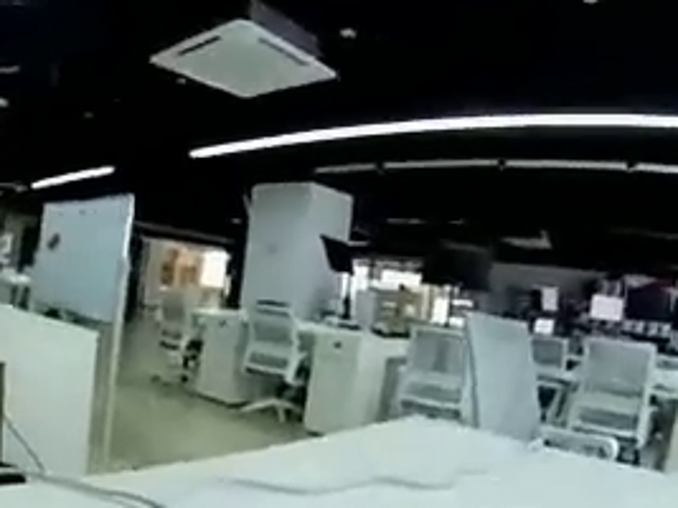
more distant: the spot at pixel <478, 410> or the spot at pixel <158, 415> ... spot at pixel <158, 415>
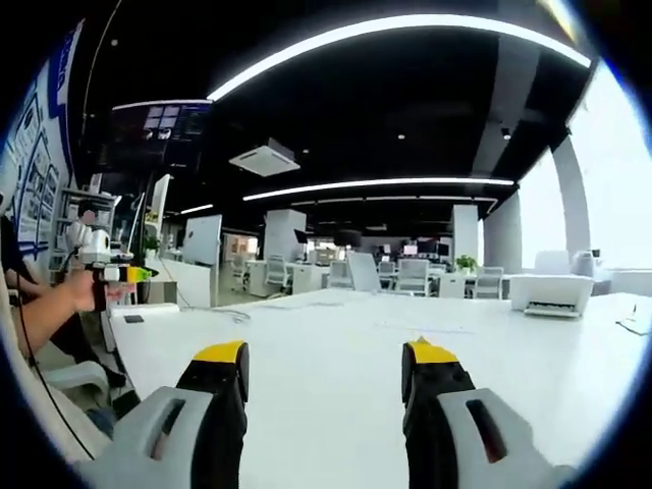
more distant: the spot at pixel <179, 210> or the spot at pixel <178, 376> ... spot at pixel <179, 210>
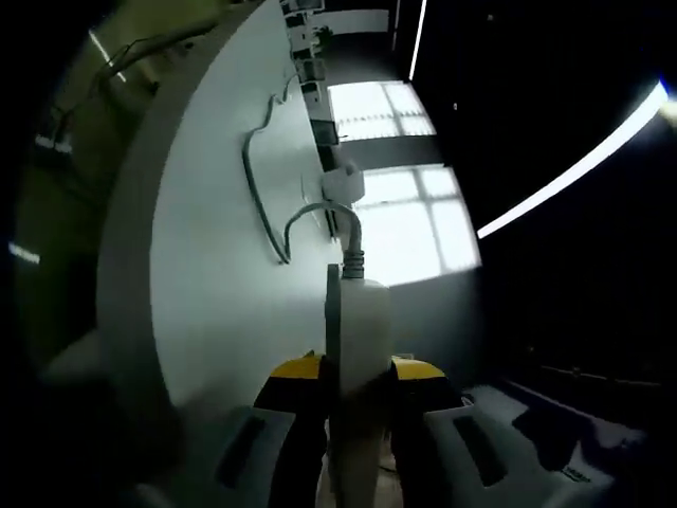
more distant: the spot at pixel <366, 387> or the spot at pixel <507, 379> ... spot at pixel <507, 379>
